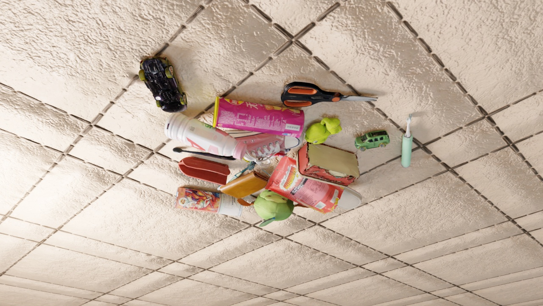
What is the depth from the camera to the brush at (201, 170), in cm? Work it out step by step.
Opposite edges: (178, 162), (227, 175)
Actual span parallel to the image plane ≈ 14.5 cm
Apparent span = √((227 - 178)² + (175 - 162)²) = 51 px
Focal length ≈ 390 px
Depth = focal length · actual span / apparent span = 390 · 14.5 / 51 = 110.9 cm
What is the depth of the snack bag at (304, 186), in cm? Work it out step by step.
Opposite edges: (272, 171), (338, 200)
Actual span parallel to the image plane ≈ 20.6 cm
Apparent span = √((338 - 272)² + (200 - 171)²) = 72 px
Depth = focal length · actual span / apparent span = 390 · 20.6 / 72 = 111.6 cm
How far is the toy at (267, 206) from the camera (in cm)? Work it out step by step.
Opposite edges: (237, 200), (304, 207)
Actual span parallel to the image plane ≈ 20.8 cm
Apparent span = √((304 - 237)² + (207 - 200)²) = 67 px
Depth = focal length · actual span / apparent span = 390 · 20.8 / 67 = 121.1 cm
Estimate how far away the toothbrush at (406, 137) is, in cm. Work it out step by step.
Opposite edges: (409, 115), (406, 167)
Actual span parallel to the image plane ≈ 14.2 cm
Apparent span = √((409 - 406)² + (167 - 115)²) = 52 px
Depth = focal length · actual span / apparent span = 390 · 14.2 / 52 = 106.5 cm
